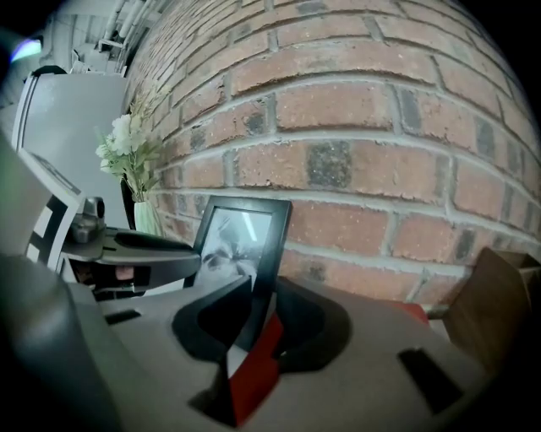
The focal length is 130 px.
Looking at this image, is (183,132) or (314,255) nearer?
(314,255)

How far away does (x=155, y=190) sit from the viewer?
0.299 m

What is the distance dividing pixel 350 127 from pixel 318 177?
0.174 feet

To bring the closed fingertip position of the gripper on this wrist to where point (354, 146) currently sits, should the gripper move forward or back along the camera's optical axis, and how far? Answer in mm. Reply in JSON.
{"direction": "back", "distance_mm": 20}

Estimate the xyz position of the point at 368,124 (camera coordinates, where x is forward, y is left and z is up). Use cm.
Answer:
(7.5, -8.8, 7.7)

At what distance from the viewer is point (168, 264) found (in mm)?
93

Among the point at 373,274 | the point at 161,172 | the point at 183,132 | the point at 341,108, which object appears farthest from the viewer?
the point at 161,172

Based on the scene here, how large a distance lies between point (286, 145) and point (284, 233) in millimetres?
86

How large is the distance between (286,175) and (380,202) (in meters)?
0.092

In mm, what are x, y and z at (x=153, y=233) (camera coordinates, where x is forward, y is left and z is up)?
(210, 224, -36)

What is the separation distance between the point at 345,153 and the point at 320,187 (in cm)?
3.8

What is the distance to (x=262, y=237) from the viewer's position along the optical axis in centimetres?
12.4

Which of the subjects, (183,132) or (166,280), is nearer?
(166,280)

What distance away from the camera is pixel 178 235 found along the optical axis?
284mm

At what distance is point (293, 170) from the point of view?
0.118 metres

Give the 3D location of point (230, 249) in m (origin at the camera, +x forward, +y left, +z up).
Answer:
(0.133, 0.036, -0.036)

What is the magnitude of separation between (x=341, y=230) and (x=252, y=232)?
0.288 feet

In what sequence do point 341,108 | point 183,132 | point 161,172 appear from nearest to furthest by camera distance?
1. point 341,108
2. point 183,132
3. point 161,172

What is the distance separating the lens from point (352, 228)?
0.344 ft

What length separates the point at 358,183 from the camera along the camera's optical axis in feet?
0.307

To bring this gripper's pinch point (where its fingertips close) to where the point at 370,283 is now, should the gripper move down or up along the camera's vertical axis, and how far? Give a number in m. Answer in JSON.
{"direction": "down", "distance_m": 0.022}

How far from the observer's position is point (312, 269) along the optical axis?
0.447 feet

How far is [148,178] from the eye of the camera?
204 mm

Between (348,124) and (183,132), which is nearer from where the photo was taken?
(348,124)

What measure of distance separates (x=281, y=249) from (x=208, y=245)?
8.6 centimetres

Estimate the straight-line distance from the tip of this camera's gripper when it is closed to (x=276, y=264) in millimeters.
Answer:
22

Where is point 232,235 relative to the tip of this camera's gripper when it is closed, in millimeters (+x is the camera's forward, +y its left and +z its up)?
(28, 27, 31)
